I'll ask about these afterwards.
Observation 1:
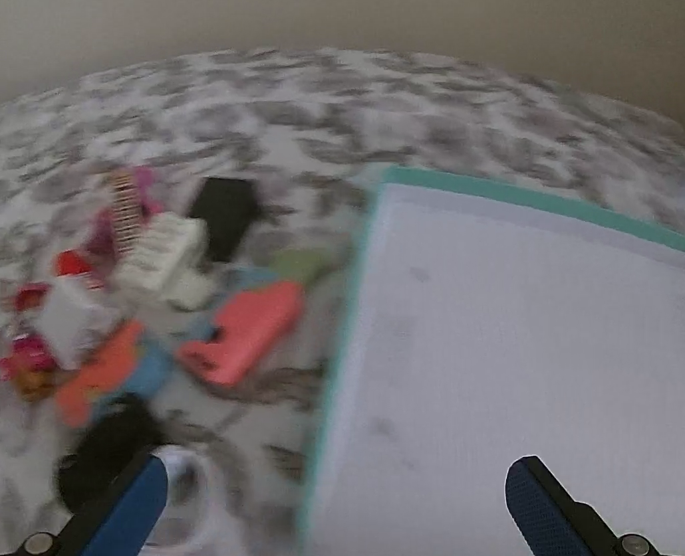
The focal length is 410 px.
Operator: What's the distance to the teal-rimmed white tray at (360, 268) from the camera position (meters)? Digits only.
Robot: 0.212
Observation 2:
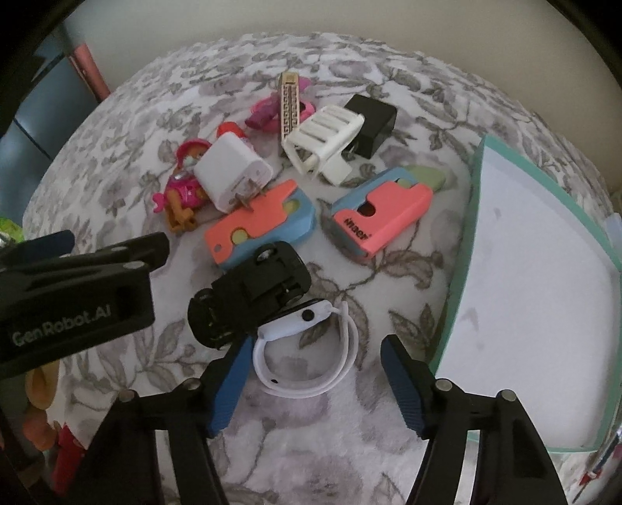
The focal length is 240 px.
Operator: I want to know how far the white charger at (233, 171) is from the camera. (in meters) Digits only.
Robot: 0.127
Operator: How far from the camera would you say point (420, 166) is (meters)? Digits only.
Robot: 0.155
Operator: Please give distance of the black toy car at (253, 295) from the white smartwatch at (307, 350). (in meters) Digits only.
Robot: 0.045
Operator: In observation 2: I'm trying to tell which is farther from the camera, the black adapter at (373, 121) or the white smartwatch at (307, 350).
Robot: black adapter
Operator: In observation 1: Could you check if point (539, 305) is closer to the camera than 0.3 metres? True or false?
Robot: True.
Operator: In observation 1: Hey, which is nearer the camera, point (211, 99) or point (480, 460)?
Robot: point (480, 460)
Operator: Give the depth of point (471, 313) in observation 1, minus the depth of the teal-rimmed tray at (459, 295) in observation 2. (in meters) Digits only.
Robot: 0.112
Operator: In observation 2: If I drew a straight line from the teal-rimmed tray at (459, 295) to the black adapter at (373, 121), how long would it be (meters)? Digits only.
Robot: 0.140
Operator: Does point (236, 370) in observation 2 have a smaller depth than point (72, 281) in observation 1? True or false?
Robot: True.
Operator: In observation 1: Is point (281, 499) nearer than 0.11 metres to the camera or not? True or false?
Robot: False.
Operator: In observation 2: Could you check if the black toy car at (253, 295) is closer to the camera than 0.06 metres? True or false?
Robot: False.
